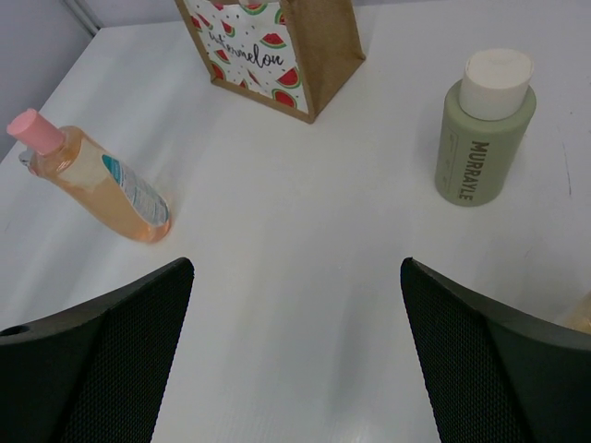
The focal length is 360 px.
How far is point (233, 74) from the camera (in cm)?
54.6
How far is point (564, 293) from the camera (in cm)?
32.2
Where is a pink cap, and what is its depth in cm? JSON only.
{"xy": [30, 128], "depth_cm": 31.8}
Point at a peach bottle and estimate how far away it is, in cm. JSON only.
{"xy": [68, 159], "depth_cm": 34.5}
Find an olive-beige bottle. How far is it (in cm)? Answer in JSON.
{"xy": [489, 108], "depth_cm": 27.6}
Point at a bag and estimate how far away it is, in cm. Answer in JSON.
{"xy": [286, 54], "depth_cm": 43.0}
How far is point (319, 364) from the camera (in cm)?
34.9
